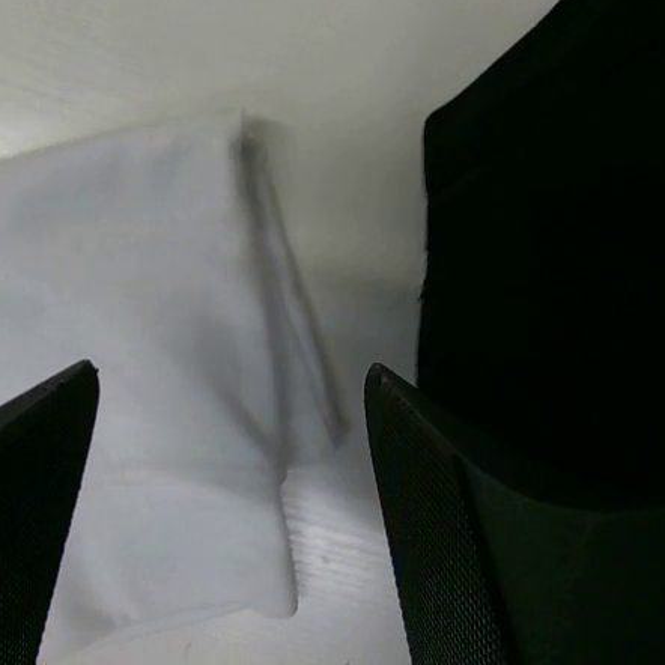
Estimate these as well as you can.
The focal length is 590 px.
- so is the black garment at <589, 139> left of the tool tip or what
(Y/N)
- N
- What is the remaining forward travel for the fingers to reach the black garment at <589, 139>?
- For the fingertips to be even with the black garment at <589, 139>, the arm must advance 1.6 inches.
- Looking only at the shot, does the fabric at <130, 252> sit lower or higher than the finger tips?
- In the shot, the fabric at <130, 252> appears higher than the finger tips.
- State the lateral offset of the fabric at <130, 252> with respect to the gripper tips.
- The side-to-side move that centers the gripper on the fabric at <130, 252> is 1.6 inches to the left.
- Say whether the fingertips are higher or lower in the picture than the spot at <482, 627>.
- The fingertips are higher in the picture.
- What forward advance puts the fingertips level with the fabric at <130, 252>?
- Moving straight along its axis, the tool tip reaches the level of the fabric at <130, 252> after 3.0 inches.
